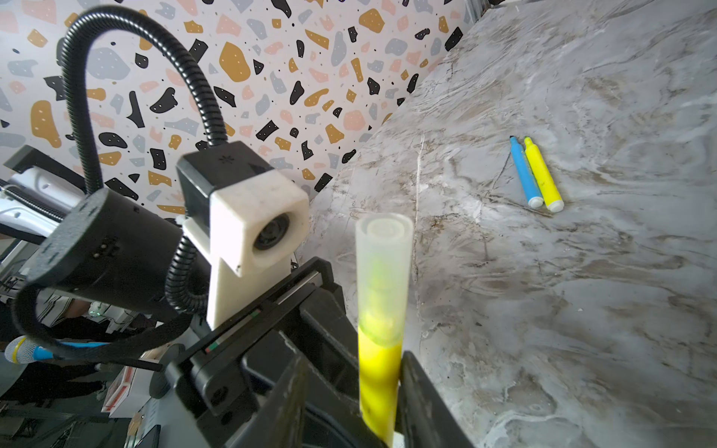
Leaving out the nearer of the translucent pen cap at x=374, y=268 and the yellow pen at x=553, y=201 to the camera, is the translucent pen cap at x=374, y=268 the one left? No.
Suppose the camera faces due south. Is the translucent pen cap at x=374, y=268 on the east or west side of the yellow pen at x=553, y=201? East.
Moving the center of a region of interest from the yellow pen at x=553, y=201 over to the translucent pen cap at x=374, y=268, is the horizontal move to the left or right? Left.
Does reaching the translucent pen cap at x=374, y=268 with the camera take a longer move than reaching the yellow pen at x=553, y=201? No.
